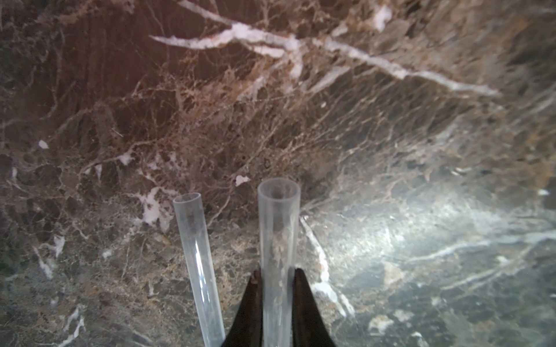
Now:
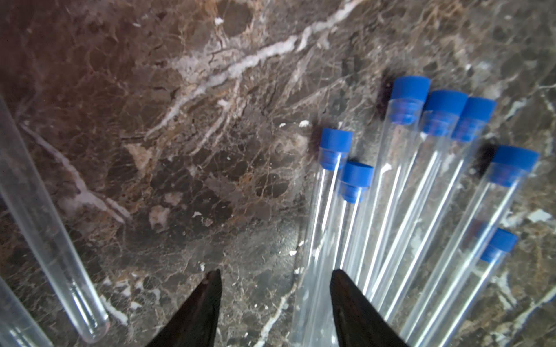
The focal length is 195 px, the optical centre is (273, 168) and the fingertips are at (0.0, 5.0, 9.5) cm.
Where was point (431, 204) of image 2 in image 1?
out of view
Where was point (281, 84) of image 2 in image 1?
out of view
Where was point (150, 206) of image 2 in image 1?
[376, 313]
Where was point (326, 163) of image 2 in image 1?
out of view
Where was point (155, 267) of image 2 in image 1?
out of view
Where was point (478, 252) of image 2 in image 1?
out of view
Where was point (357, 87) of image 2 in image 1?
out of view
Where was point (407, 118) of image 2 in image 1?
out of view
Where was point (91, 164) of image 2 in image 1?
[344, 265]
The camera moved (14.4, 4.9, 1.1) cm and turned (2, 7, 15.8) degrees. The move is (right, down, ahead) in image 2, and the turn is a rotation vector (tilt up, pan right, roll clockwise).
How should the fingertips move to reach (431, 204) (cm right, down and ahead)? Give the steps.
Same point in image 1: out of view, so can't triangulate
Estimated depth ≈ 12.2 cm
Right of the camera ≈ 9.9 cm
Down from the camera ≈ 2.1 cm
From the fingertips = (right, down, depth) − fingertips = (9.9, 2.1, 12.2) − (0.0, 5.0, 9.5) = (9.9, -2.9, 2.7) cm
Between the fingers? no
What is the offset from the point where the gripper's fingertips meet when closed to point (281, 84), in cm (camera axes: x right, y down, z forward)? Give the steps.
Same point in image 1: out of view, so can't triangulate
Estimated depth ≈ 10.5 cm
Right of the camera ≈ 0.4 cm
Down from the camera ≈ -4.3 cm
From the fingertips = (right, down, depth) − fingertips = (0.4, -4.3, 10.5) − (0.0, 5.0, 9.5) = (0.4, -9.3, 1.0) cm
Between the fingers? no
